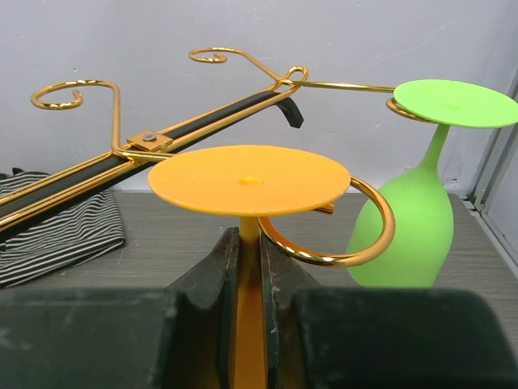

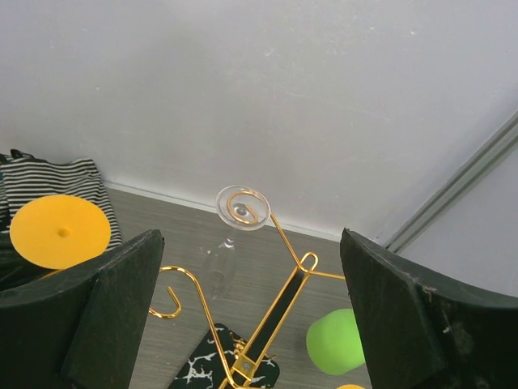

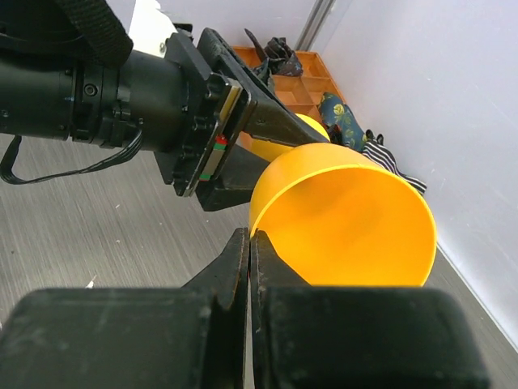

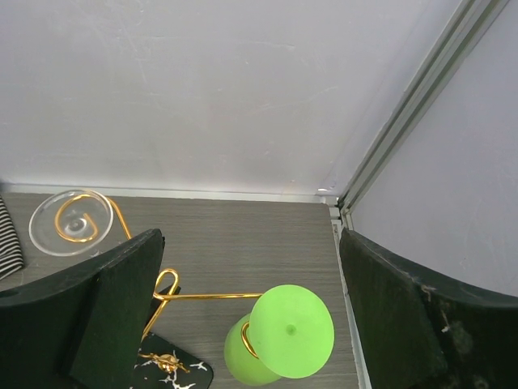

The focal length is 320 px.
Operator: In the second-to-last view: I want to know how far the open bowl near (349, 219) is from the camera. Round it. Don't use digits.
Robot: Eighteen centimetres.
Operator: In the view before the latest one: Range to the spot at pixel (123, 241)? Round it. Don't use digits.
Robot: Forty-six centimetres.
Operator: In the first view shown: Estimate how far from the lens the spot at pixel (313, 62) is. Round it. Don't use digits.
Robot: Forty-nine centimetres.
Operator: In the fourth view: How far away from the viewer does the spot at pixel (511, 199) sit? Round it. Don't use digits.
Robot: Thirty-two centimetres.
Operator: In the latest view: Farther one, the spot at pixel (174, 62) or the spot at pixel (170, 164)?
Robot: The spot at pixel (170, 164).
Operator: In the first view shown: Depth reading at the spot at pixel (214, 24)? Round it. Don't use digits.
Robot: Forty-seven centimetres.
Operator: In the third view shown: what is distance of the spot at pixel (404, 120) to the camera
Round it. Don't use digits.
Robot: Sixty-five centimetres.
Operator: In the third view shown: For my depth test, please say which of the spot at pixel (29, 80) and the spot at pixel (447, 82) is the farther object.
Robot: The spot at pixel (447, 82).
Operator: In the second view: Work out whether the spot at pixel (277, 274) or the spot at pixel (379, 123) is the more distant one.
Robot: The spot at pixel (277, 274).
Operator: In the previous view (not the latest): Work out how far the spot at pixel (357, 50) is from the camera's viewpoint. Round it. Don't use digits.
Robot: Seventy centimetres.
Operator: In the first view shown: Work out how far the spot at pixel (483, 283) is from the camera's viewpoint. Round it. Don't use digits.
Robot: Forty-one centimetres.
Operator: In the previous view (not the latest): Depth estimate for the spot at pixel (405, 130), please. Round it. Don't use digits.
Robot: Sixty-six centimetres.
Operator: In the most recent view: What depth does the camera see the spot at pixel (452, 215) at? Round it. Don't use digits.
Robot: Forty-one centimetres.
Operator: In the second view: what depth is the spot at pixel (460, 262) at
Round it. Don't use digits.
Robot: Fifty-nine centimetres.
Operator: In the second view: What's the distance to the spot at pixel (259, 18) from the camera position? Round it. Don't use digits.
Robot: Forty-six centimetres.
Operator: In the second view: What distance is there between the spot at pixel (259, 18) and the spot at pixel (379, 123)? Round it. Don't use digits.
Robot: Twenty-seven centimetres.
